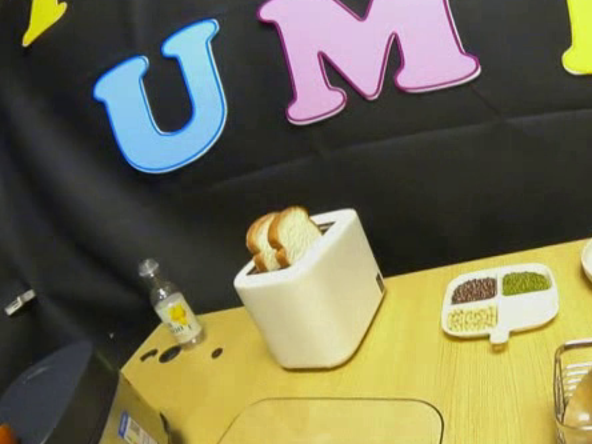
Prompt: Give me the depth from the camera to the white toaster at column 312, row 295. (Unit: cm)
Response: 52.2cm.

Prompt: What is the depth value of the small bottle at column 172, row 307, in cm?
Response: 76.0cm.

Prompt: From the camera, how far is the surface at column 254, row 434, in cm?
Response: 48.2cm.

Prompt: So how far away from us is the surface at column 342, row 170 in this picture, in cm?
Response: 79.2cm.

